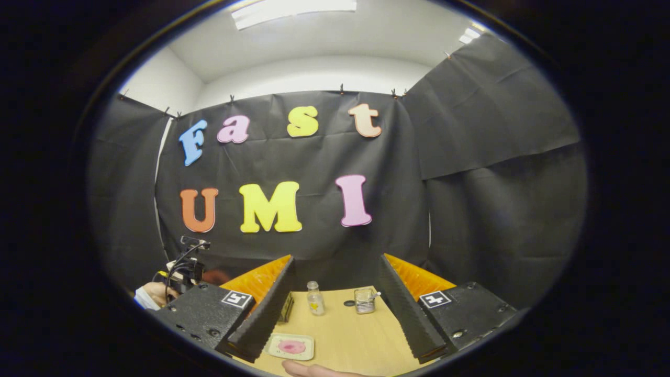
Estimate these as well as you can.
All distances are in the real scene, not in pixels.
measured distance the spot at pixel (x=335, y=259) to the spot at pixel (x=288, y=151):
729 millimetres
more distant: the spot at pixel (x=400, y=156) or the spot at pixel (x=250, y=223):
the spot at pixel (x=400, y=156)
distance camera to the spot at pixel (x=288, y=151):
915 millimetres
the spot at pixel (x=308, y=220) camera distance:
870 millimetres
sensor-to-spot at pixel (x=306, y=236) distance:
854 millimetres
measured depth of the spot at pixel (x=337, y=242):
861 millimetres
